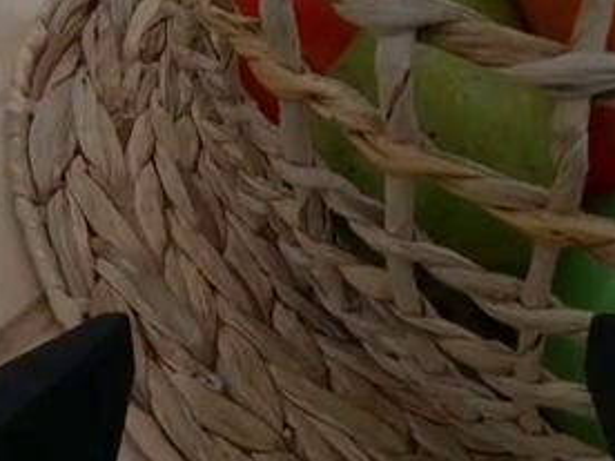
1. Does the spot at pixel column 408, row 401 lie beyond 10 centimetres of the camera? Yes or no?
yes
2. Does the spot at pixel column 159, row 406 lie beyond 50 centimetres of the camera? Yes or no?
no
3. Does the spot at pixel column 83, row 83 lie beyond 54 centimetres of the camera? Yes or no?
no
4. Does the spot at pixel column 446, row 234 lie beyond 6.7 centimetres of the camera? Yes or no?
yes
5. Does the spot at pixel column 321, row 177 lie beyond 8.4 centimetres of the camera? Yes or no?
yes
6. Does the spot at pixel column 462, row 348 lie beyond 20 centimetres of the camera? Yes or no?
no
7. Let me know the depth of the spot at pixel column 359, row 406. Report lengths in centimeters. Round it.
22 centimetres
